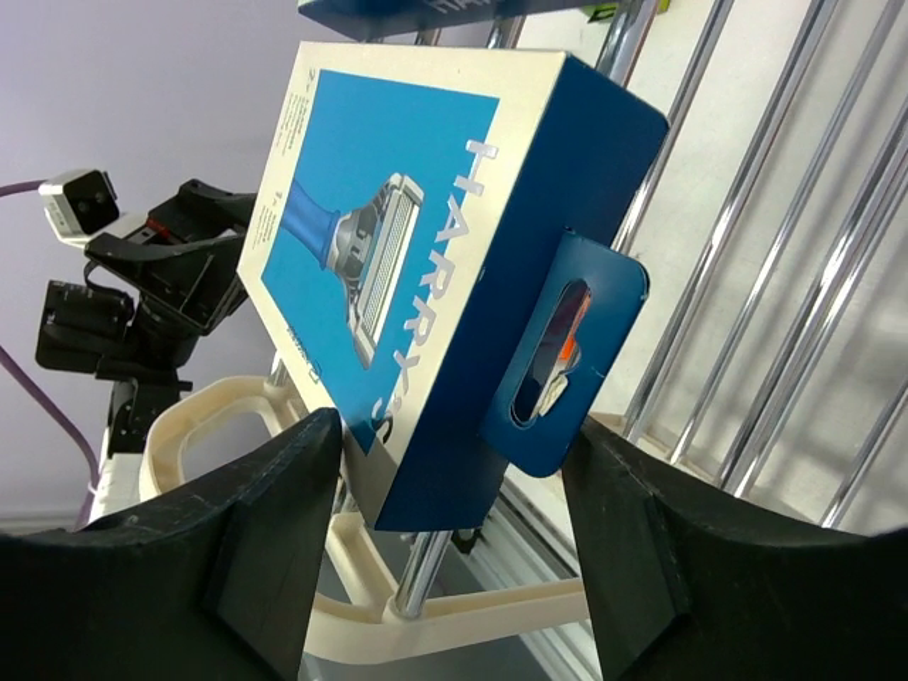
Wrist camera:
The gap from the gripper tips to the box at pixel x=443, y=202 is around 5 cm.
